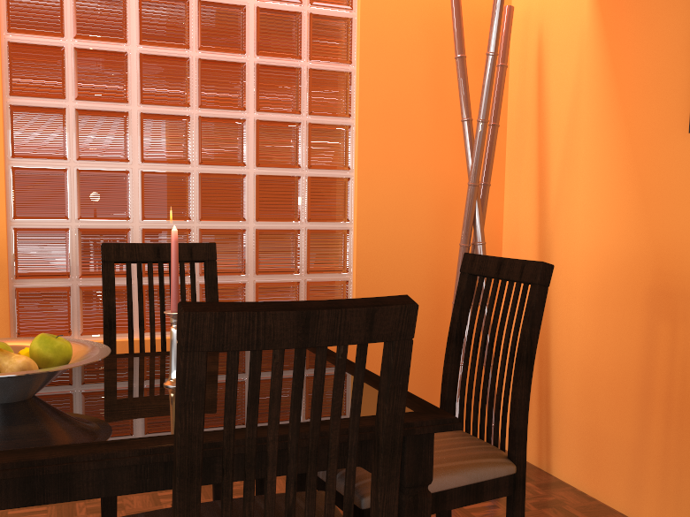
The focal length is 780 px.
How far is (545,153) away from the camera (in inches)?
104

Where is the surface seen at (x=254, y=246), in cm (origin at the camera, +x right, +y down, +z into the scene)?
(-30, -4, 258)

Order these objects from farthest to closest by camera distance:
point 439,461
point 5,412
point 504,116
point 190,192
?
point 504,116 > point 190,192 > point 439,461 > point 5,412

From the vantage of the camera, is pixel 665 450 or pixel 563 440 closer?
pixel 665 450

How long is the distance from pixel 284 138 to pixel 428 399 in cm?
107

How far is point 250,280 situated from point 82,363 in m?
1.35

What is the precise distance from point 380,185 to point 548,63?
0.69 metres

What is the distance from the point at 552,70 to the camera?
8.58 feet

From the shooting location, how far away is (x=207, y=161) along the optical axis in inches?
98.9

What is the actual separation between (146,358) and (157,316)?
854 millimetres

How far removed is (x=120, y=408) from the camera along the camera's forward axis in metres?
1.26

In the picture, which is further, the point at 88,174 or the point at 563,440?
the point at 563,440

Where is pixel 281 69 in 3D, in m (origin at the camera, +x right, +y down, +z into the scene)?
(-0.20, -0.61, 2.58)

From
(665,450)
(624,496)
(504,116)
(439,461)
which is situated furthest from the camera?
(504,116)

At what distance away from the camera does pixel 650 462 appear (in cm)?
218

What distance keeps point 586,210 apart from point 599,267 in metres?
0.19

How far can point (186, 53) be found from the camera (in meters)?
2.47

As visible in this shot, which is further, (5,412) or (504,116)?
(504,116)

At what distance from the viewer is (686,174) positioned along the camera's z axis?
6.76 ft

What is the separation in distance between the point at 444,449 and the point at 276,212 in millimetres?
1246

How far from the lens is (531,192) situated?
2730 mm

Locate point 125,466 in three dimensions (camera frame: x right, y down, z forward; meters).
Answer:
(-0.29, 0.28, 1.05)

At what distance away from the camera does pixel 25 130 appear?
7.63ft
